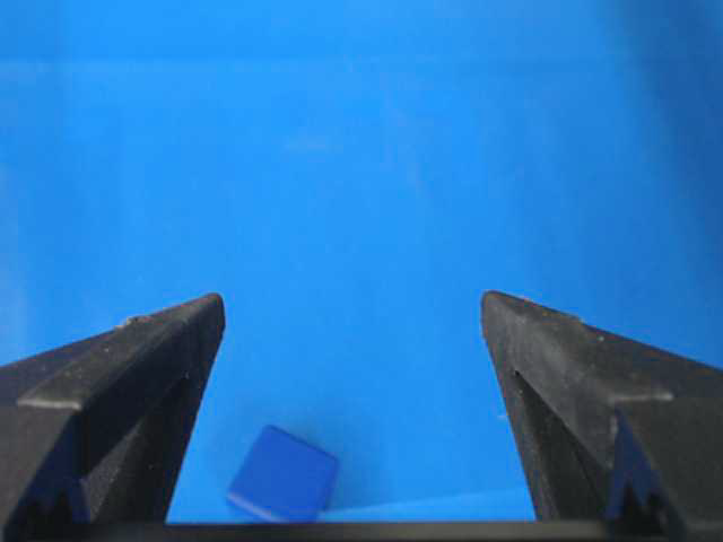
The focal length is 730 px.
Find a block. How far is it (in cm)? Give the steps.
Position in the image: (284, 489)
Endpoints: (244, 460), (328, 502)
Size in pixels = sqrt((328 - 244)^2 + (502 - 460)^2) = 94 px
Physical size: about 4.5 cm
Depth = focal length * physical size / size in pixels = 730 * 4.5 / 94 = 34.9 cm
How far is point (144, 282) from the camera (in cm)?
41.2
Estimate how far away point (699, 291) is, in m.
0.439
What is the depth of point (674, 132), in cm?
48.0
